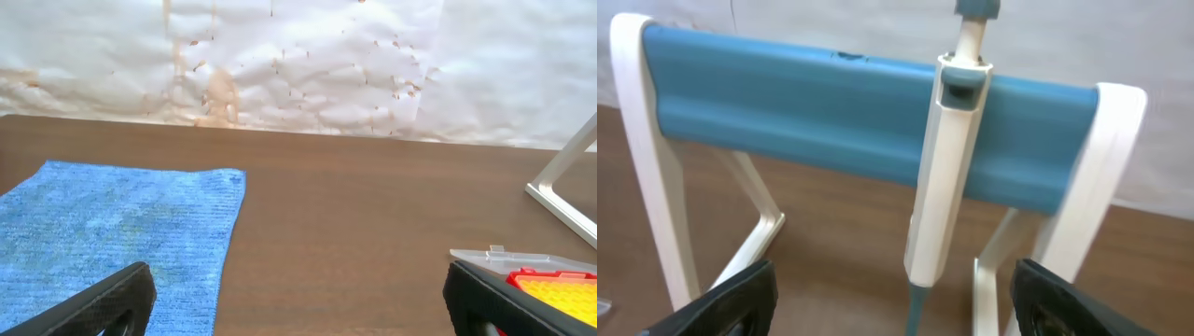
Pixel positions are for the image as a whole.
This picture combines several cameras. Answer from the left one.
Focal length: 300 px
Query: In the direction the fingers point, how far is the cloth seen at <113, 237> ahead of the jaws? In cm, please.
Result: 17.9 cm
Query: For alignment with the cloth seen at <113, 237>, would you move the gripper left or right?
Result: left
